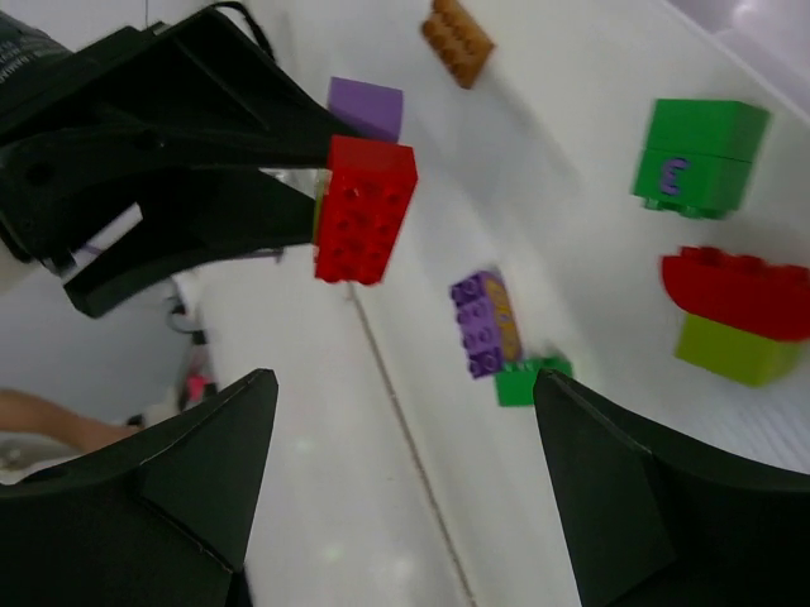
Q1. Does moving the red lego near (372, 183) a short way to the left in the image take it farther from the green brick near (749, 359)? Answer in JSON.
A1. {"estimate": "yes"}

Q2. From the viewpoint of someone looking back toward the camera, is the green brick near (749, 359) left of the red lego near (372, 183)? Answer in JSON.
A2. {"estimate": "yes"}

